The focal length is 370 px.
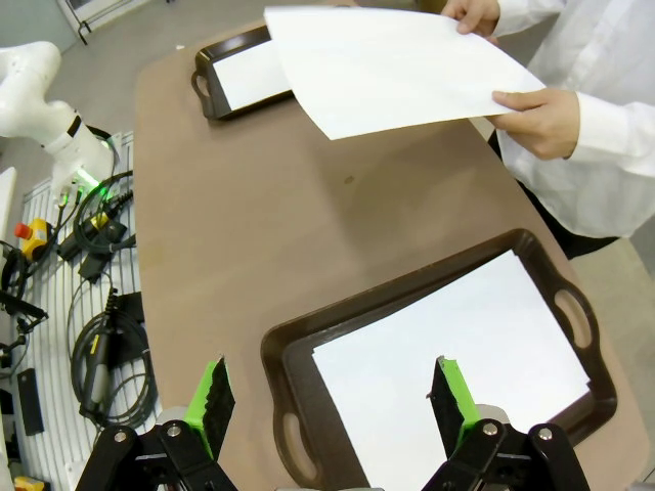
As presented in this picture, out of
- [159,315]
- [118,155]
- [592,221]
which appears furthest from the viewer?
[118,155]

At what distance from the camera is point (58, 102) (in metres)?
0.624

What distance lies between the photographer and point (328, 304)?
1.549 feet

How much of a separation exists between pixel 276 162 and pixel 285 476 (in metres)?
0.463

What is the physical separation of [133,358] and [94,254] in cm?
27.6

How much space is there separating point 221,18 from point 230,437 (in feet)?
10.153

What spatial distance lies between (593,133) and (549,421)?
33.9 centimetres

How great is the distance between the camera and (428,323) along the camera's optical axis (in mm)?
438

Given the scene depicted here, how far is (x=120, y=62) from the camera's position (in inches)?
96.92

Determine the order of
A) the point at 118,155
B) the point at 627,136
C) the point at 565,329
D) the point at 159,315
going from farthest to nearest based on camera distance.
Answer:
the point at 118,155 > the point at 159,315 > the point at 565,329 > the point at 627,136

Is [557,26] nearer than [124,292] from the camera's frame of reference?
Yes

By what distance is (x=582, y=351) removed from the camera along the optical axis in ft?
1.269

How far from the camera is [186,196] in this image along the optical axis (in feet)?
1.905

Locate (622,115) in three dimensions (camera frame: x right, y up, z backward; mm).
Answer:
(336, 161, -304)

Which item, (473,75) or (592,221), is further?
(592,221)

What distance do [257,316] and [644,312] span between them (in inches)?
65.54

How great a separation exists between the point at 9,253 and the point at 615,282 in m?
2.174

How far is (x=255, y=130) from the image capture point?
625 millimetres

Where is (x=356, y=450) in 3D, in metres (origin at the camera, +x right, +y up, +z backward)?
(0.031, -0.224, -0.384)

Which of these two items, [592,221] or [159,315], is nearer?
[159,315]

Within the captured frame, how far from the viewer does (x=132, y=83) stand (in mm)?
2255

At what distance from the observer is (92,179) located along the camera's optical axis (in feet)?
2.524

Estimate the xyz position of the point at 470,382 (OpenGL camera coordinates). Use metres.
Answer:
(0.167, -0.150, -0.400)
